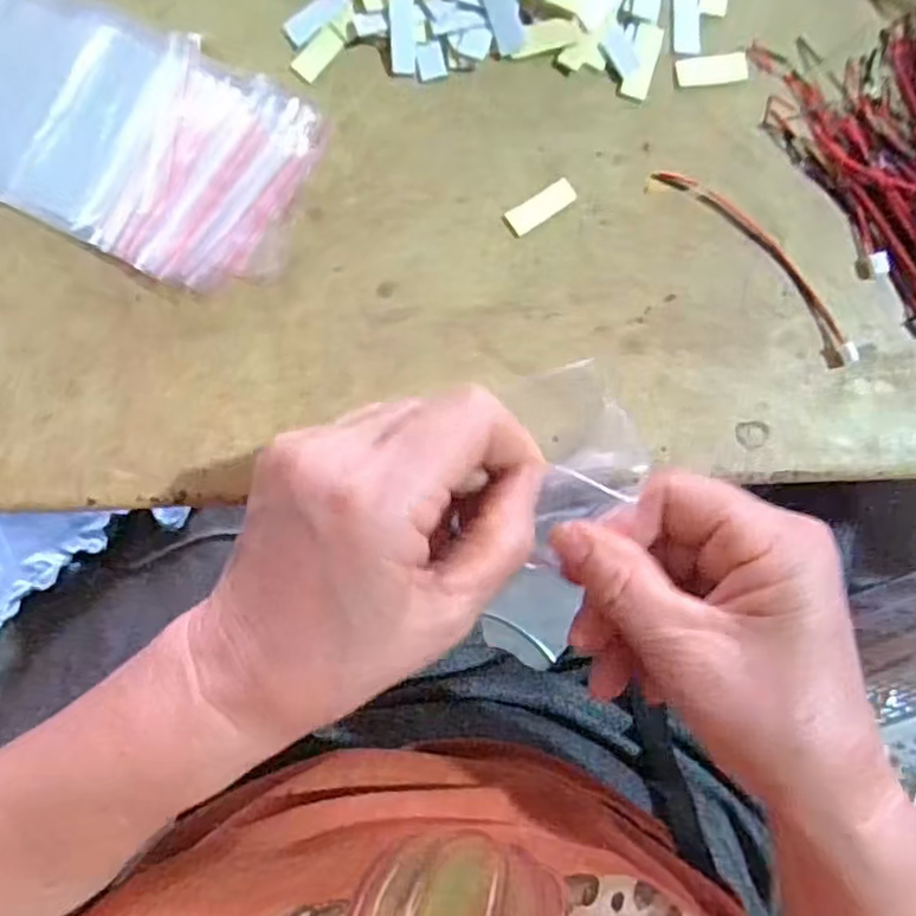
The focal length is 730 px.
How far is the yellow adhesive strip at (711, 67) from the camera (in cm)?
28.6
